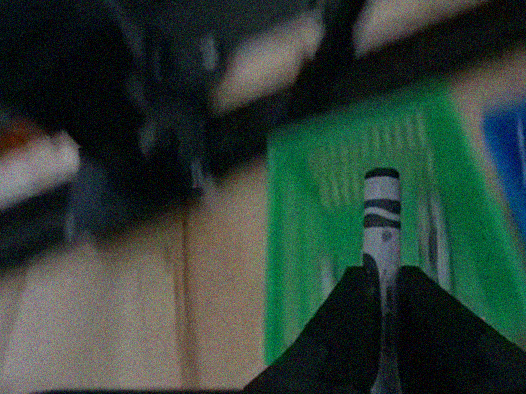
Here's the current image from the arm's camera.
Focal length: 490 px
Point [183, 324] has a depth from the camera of 31.3 centimeters.
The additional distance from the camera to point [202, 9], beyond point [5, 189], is 207.5 centimeters.
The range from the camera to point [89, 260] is 39.8 centimeters.
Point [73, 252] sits 41.4 centimeters from the camera.
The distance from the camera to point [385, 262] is 10.2 centimeters.
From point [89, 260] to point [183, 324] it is 12.2 centimeters.
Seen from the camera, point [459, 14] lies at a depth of 37.3 centimeters.
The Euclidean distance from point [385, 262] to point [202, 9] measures 268.4 centimeters.
